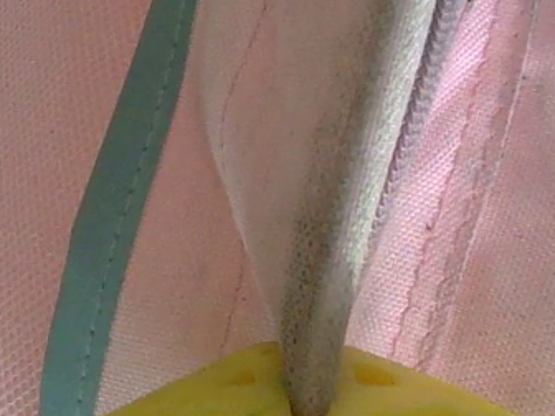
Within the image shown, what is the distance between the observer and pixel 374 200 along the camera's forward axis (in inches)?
3.11

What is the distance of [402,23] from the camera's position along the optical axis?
3.14 inches

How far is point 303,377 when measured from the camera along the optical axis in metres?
0.079

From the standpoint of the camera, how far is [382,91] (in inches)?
3.12
